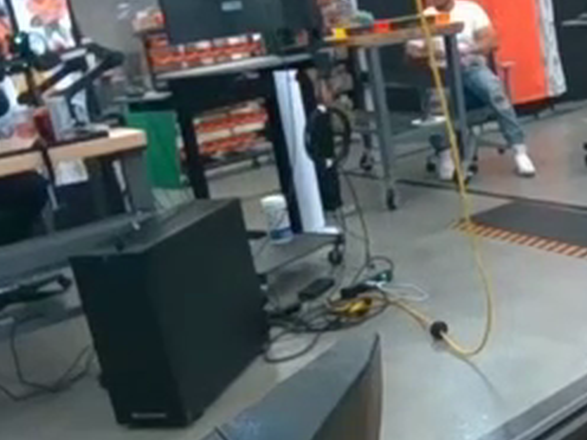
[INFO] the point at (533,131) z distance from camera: 5.1 meters
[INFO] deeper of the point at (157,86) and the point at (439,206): the point at (439,206)
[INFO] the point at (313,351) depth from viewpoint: 2.8 meters
